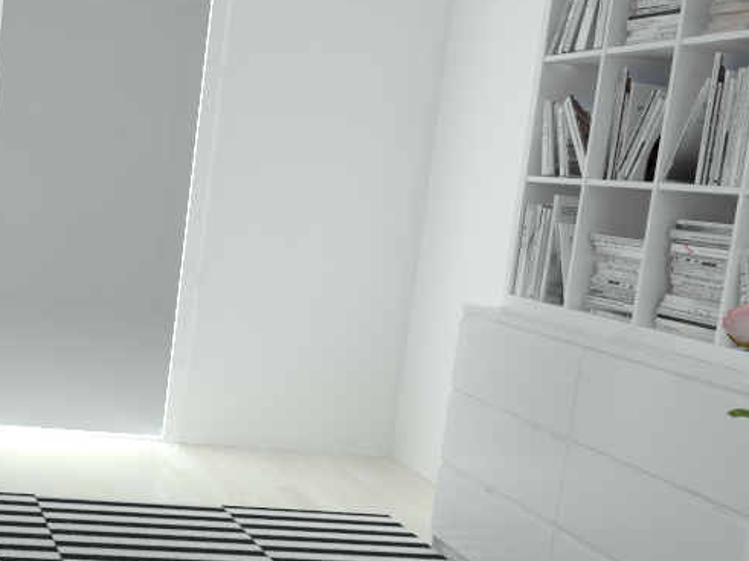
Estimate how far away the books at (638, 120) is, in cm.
392.1
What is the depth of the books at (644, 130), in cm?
389.7
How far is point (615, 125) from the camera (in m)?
3.935
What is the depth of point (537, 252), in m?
4.297
